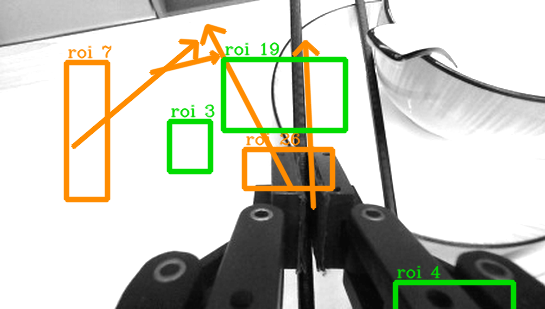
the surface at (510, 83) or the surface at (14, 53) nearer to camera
It's the surface at (510, 83).
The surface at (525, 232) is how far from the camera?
Somewhere near 12.3 cm.
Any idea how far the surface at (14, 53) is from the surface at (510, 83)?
I'd say 40.8 cm.
